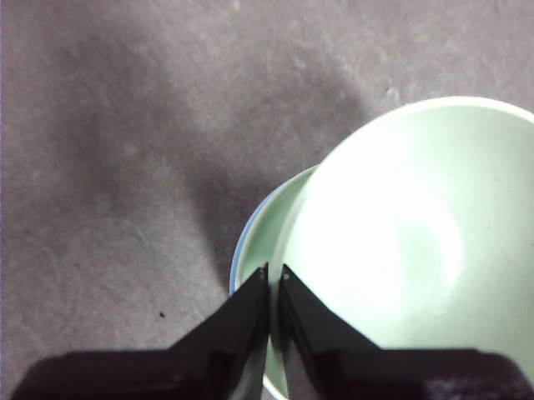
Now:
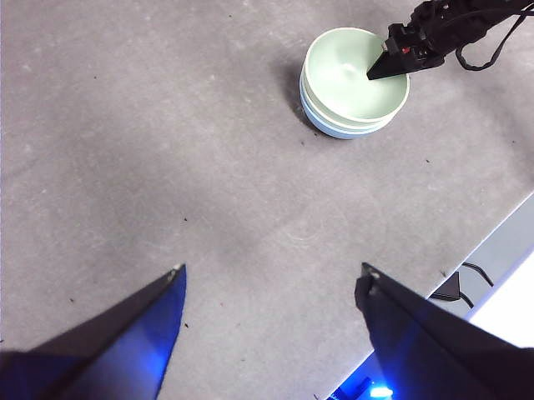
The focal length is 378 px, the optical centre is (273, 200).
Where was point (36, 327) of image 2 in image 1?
out of view
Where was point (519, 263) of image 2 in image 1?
out of view
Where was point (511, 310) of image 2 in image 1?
out of view
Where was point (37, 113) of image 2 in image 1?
out of view
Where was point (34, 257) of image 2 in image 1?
out of view
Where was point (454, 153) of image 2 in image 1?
out of view
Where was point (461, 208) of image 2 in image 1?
out of view
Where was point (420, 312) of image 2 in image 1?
on the gripper
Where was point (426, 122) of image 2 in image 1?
out of view
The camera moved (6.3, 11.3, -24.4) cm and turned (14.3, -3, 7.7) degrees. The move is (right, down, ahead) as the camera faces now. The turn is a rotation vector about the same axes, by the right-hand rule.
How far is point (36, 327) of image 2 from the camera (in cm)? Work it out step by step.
Same point in image 1: out of view, so can't triangulate
Depth ≈ 39.2 cm
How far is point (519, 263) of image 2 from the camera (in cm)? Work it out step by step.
Same point in image 1: out of view, so can't triangulate
Depth ≈ 51.9 cm
